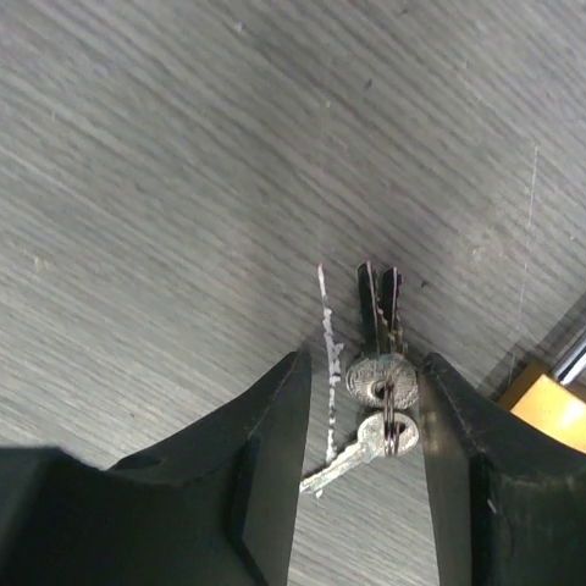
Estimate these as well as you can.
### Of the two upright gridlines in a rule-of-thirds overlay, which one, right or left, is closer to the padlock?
right

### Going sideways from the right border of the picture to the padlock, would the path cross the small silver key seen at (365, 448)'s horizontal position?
no

